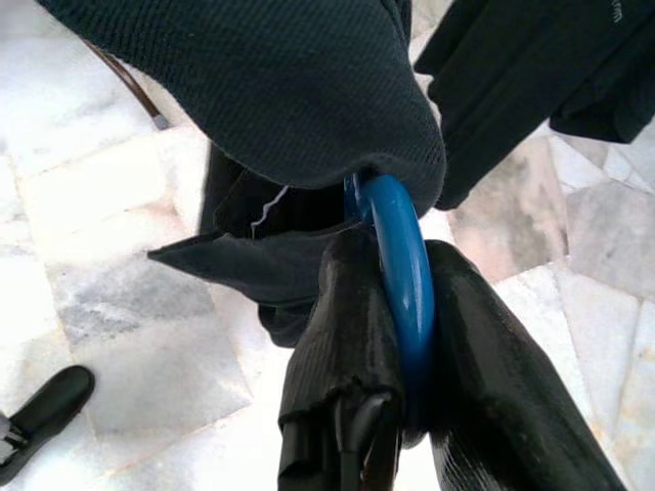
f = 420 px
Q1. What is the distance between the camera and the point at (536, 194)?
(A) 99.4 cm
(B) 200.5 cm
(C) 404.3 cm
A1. (A) 99.4 cm

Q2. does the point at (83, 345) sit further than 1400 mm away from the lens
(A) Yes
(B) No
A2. (B) No

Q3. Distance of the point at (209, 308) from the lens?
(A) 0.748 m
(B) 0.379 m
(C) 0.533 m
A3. (A) 0.748 m

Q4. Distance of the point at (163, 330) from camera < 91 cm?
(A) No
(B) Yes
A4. (B) Yes

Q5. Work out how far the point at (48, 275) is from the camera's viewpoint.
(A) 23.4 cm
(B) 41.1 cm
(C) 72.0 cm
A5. (C) 72.0 cm

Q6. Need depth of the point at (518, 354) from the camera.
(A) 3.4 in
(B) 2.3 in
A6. (B) 2.3 in

